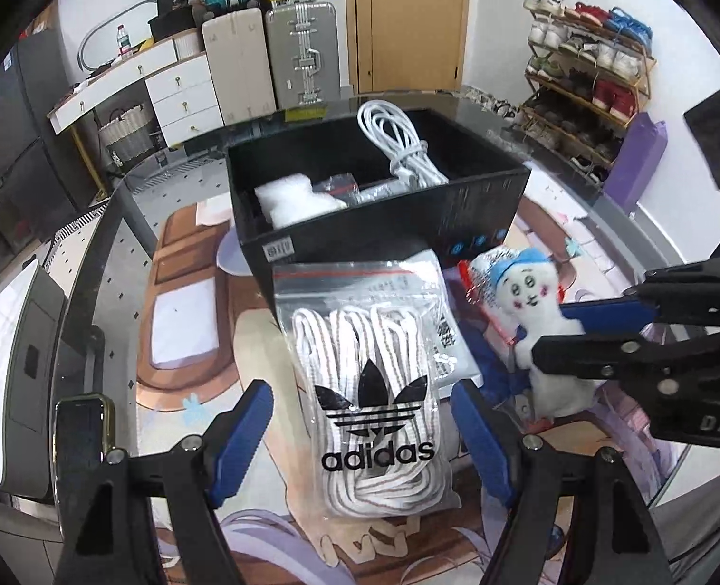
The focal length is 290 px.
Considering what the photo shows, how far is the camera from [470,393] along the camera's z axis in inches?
3.84

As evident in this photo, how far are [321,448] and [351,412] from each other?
1.9cm

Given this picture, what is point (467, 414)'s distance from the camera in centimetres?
9.3

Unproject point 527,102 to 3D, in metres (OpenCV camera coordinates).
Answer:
(0.930, -1.080, 1.178)

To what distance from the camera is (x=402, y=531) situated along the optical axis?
0.334 feet

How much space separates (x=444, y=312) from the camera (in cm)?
15.1

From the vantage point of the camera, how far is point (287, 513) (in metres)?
0.108

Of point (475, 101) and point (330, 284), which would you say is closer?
point (330, 284)

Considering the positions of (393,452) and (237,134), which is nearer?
(393,452)

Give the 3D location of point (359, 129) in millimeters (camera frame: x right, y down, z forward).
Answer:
(-1, -129, 206)

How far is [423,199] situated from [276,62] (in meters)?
1.498

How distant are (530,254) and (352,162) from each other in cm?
16.0

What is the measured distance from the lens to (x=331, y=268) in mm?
130

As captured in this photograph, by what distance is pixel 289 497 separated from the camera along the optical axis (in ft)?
0.371

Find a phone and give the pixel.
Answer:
[81, 434]

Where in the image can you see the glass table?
(103, 255)

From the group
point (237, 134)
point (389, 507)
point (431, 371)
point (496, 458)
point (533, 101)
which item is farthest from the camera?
point (533, 101)

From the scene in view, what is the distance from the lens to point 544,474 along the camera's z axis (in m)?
0.053

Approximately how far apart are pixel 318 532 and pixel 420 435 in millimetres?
71
